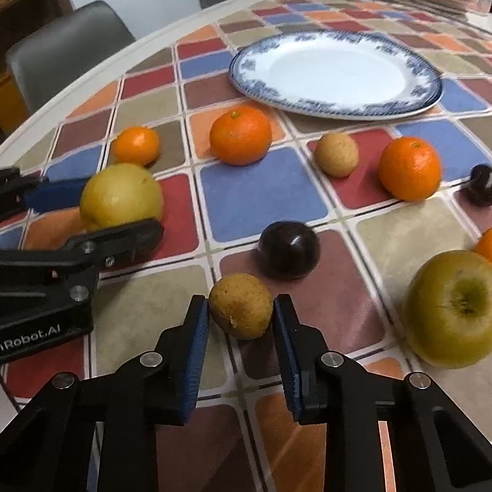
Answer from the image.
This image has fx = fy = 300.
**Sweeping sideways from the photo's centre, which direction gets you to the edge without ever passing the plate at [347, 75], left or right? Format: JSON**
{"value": "left"}

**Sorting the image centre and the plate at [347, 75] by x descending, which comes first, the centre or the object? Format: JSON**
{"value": "the object"}

